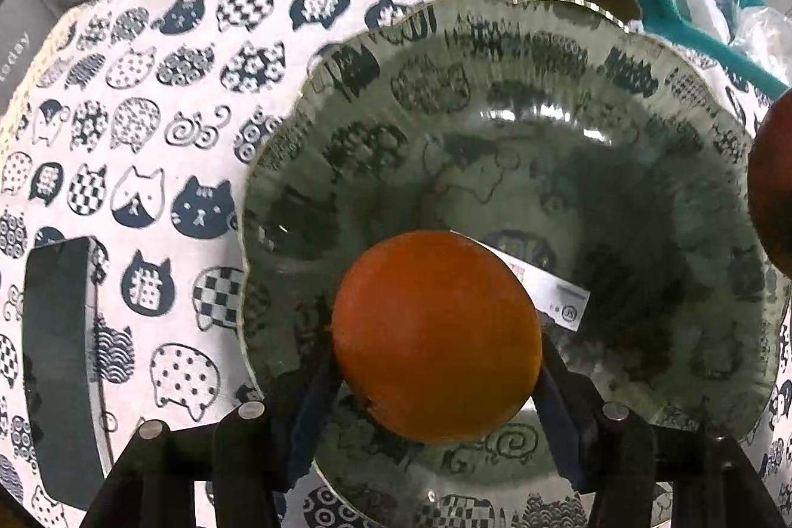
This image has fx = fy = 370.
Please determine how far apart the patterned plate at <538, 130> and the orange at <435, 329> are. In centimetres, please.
The patterned plate at <538, 130> and the orange at <435, 329> sit about 14.6cm from each other.
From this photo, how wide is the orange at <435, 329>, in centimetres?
Side to side, the width of the orange at <435, 329> is about 5.3cm.
